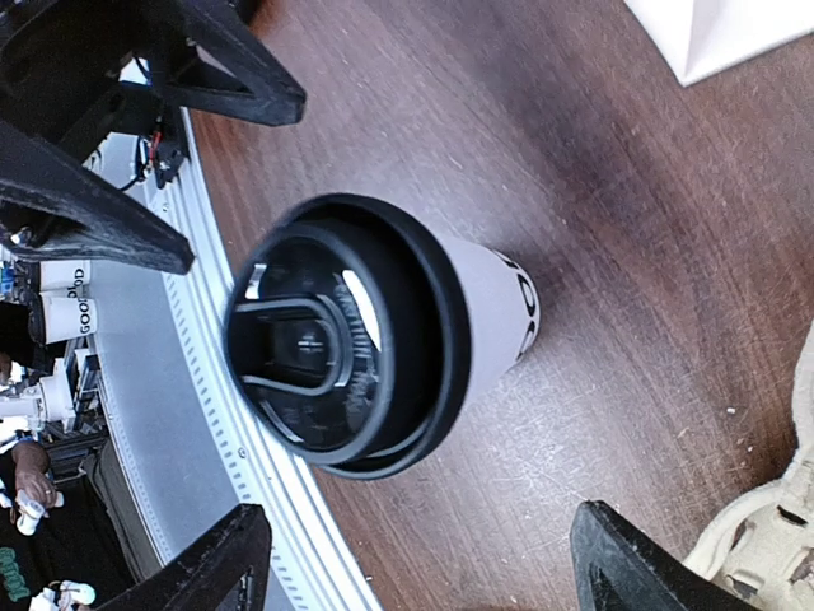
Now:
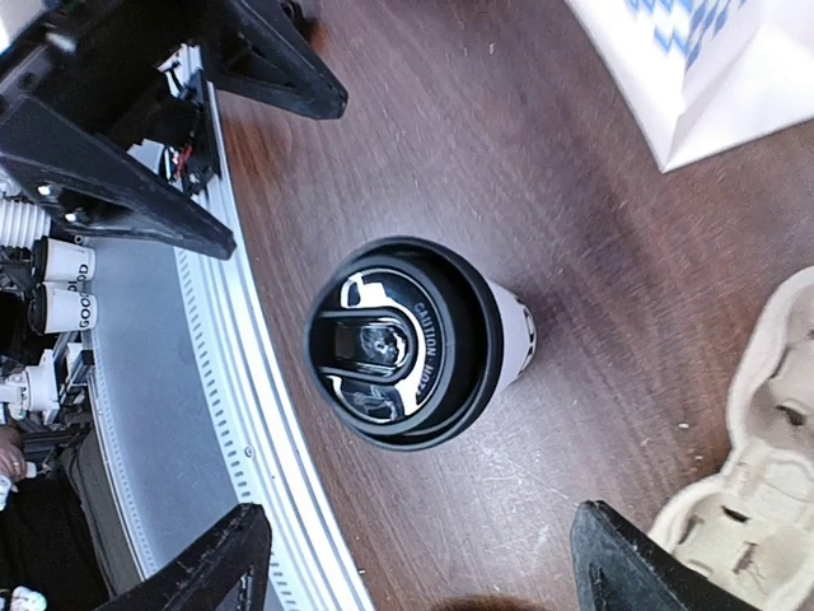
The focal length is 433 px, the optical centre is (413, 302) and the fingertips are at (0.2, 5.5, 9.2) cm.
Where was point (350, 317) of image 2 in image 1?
[268, 310]
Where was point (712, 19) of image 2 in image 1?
out of view
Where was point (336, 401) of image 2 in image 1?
[267, 419]
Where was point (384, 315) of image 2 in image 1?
[303, 304]
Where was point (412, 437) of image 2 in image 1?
[371, 460]
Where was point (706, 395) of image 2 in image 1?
[758, 370]
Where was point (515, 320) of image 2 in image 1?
[503, 290]
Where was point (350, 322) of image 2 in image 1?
[269, 316]
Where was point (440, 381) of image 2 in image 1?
[379, 391]
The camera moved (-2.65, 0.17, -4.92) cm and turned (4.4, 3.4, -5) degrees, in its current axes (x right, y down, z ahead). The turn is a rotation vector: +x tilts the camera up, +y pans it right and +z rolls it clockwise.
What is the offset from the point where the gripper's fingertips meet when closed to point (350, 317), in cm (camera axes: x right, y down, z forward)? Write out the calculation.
In image 1: (268, 310)
Lens distortion: small
With the camera's turn undone = (268, 310) rotated by (-4.4, -3.4, 5) degrees = (237, 330)
Disparity in x = 237 - 350 = -113 px
Pixels from centre = 237 - 413 = -176 px
Depth = (focal length × move right - pixels from centre × move ahead) / disparity = (433 × (-2.65) - (-176) × (-4.92)) / (-113) = (-1147.45 - 865.92) / (-113) = -2013.37 / (-113) = 17.8 cm
Right of the camera = (x - centre x) × depth / focal length = (350 - 413) × 17.8 / 433 = -2.6 cm
Down from the camera = (y - centre y) × depth / focal length = (317 - 302) × 17.8 / 433 = 0.6 cm
From the fingertips = (right, down, depth) - fingertips = (-2.6, 0.6, 17.8) - (0.2, 5.5, 9.2) = (-2.8, -4.9, 8.6) cm
If I closed now, would that point be between the fingertips? no
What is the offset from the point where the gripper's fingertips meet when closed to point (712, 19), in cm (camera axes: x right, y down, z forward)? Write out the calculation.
In image 1: out of view, so can't triangulate
Depth by eye ≈ 10.8 cm
Right of the camera ≈ 11.0 cm
Down from the camera ≈ -10.4 cm
From the fingertips = (right, down, depth) - fingertips = (11.0, -10.4, 10.8) - (0.2, 5.5, 9.2) = (10.8, -15.9, 1.6) cm
If I closed now, would that point be between the fingertips? no
